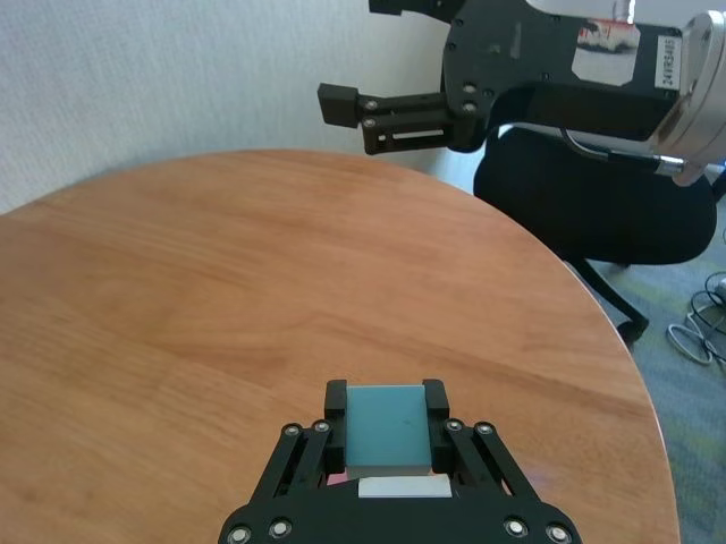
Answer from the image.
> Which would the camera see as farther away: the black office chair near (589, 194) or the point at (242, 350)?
black office chair near (589, 194)
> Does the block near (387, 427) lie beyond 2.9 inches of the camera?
Yes.
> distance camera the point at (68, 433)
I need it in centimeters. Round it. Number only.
27
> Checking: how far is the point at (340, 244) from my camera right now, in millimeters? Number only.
403
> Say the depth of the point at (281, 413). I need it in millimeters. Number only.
282
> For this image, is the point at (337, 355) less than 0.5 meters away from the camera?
Yes.
